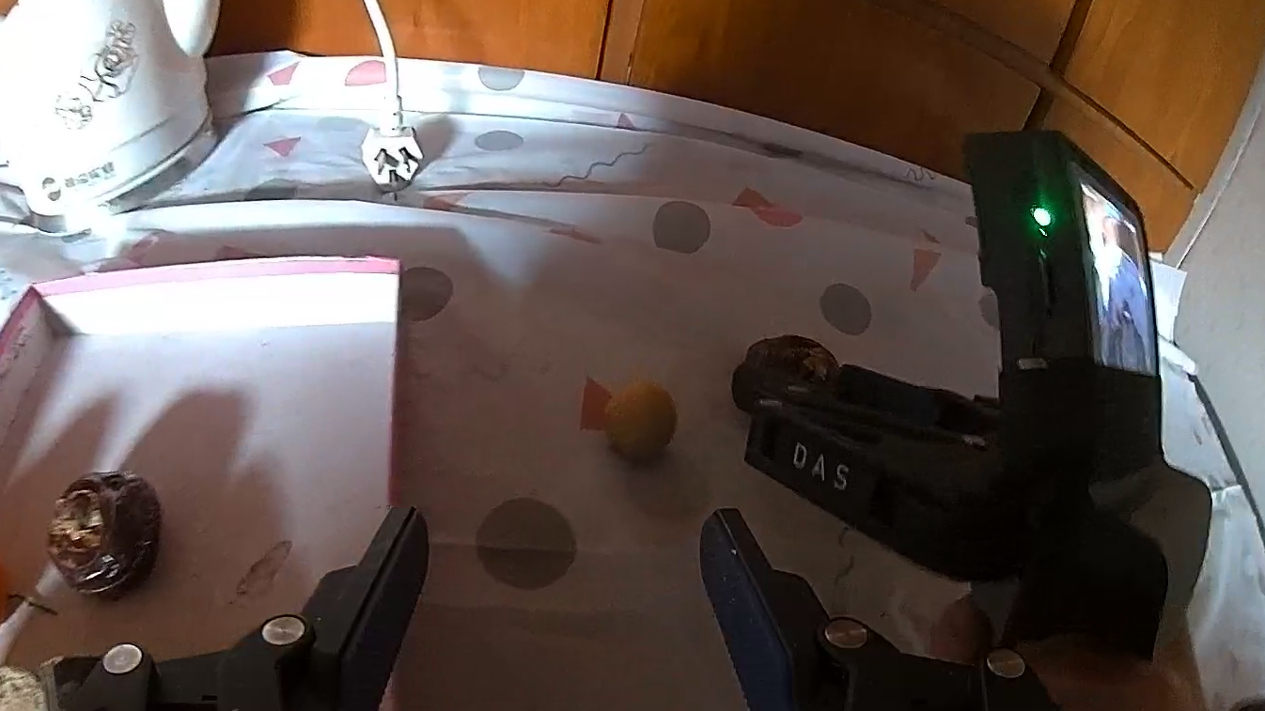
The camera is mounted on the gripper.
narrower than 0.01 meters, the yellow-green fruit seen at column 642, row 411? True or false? false
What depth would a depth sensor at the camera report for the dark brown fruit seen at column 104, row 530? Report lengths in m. roughly 0.123 meters
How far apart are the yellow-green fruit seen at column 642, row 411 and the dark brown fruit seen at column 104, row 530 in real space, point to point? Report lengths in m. roughly 0.178 meters
